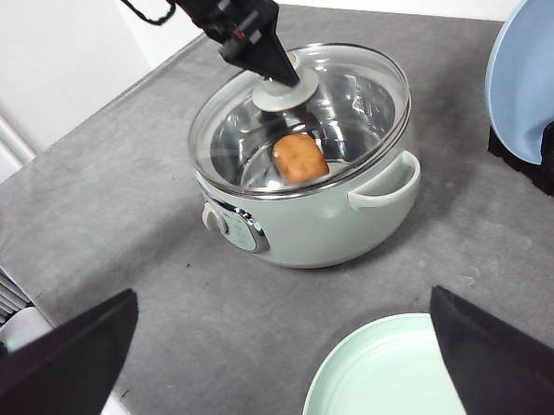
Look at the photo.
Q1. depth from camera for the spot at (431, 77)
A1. approximately 649 mm

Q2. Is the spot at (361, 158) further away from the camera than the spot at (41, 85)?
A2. no

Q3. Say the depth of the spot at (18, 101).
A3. approximately 1337 mm

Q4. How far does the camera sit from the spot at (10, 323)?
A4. approximately 554 mm

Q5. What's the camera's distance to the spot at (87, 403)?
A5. approximately 91 mm

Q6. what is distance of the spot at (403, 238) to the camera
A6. approximately 475 mm

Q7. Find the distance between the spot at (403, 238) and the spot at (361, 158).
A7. approximately 138 mm

